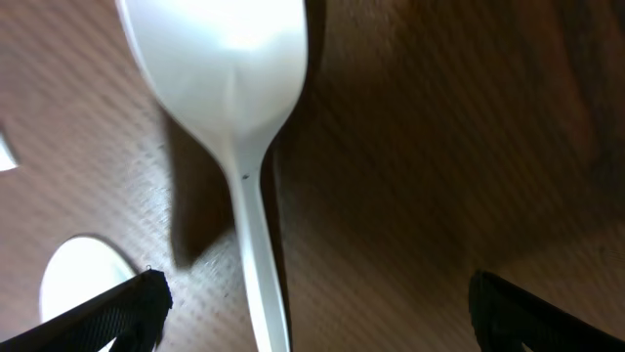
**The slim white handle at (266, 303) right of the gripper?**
no

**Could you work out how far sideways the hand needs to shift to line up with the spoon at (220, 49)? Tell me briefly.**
Roughly 2.1 centimetres left.

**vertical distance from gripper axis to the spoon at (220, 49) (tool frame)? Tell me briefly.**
Looks like 6.6 centimetres up.

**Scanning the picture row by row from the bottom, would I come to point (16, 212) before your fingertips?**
No.

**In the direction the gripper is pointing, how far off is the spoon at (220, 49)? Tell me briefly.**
Still 0.9 centimetres.

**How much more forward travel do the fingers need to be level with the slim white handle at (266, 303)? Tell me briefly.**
Estimated 0.8 centimetres.

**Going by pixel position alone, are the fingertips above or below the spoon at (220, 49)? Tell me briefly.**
In the picture, the fingertips are below the spoon at (220, 49).

